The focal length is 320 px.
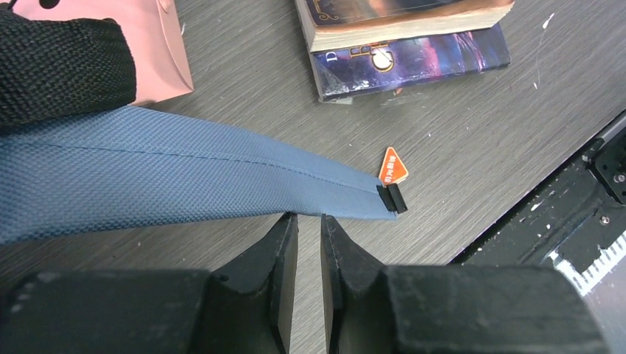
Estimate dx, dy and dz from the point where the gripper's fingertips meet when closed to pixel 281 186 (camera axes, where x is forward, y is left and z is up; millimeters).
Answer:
(2, 12, 14)

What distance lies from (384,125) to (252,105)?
14.7cm

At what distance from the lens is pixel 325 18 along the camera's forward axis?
0.28 metres

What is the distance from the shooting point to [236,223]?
0.33m

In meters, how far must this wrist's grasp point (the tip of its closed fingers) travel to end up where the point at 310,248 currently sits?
0.20

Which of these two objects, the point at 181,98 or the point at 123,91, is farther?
the point at 181,98

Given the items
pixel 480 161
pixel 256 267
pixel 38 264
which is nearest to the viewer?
pixel 256 267

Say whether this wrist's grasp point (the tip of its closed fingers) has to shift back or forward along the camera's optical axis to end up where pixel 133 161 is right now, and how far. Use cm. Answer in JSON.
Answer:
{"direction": "back", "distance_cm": 4.9}

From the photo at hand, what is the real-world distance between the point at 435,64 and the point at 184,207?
31.3cm

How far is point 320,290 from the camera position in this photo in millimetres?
334

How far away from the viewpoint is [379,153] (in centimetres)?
35.6

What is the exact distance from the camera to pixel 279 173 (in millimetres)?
155

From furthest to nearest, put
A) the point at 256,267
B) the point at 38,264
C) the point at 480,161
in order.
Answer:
the point at 480,161
the point at 38,264
the point at 256,267

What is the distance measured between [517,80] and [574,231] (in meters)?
0.20

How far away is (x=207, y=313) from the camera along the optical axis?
1.49 inches

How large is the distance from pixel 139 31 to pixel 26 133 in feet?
0.70

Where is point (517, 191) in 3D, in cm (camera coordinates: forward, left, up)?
(37.7, -24.4, -1.6)

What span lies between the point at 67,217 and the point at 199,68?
0.937 feet

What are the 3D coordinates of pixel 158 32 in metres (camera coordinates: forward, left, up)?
(0.252, 0.123, 0.117)

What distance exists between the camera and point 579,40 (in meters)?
0.41

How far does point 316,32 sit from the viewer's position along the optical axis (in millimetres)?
283

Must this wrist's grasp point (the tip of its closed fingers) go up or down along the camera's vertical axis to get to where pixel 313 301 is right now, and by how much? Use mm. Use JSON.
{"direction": "down", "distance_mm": 111}

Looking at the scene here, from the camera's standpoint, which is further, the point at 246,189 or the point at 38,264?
the point at 38,264

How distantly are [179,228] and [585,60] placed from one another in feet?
1.75

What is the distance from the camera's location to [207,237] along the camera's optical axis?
0.32 m

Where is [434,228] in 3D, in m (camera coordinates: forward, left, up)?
(0.358, -0.137, -0.057)
